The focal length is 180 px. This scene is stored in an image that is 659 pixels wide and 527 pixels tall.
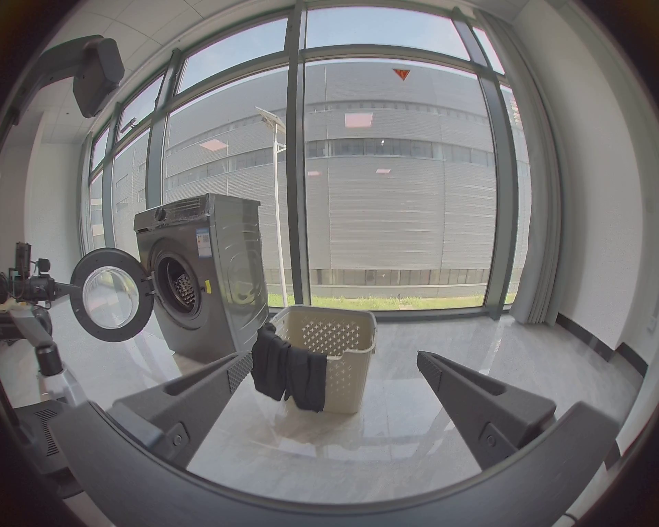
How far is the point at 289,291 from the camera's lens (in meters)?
1.30

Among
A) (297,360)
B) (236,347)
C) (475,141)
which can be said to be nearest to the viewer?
(297,360)

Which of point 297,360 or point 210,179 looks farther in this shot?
point 210,179

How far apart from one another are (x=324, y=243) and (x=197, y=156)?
1306 millimetres

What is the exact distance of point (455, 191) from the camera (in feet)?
3.22

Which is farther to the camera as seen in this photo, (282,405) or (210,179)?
(210,179)

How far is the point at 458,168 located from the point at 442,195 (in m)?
0.23

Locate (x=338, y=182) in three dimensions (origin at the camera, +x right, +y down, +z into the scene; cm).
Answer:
(5.3, -51.1, 105.9)

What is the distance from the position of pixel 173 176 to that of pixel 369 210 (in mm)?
1741

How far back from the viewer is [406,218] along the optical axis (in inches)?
42.09

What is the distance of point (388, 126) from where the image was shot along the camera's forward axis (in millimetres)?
922

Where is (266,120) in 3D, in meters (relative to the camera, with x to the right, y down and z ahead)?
(-0.445, -1.004, 1.007)

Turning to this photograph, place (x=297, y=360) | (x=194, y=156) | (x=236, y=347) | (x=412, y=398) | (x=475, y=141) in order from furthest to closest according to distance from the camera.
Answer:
1. (x=194, y=156)
2. (x=475, y=141)
3. (x=236, y=347)
4. (x=412, y=398)
5. (x=297, y=360)

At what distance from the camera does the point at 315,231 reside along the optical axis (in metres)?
1.15

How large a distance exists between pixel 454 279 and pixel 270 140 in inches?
64.49

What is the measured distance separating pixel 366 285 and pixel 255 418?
99.5cm

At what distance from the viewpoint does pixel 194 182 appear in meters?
1.19

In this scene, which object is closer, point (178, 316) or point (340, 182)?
point (178, 316)

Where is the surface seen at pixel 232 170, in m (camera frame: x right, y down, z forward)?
(-0.720, -0.690, 1.129)

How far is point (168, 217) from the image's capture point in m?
0.57

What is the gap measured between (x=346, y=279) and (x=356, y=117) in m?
1.08

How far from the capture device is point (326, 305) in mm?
1295

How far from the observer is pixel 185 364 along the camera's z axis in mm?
745
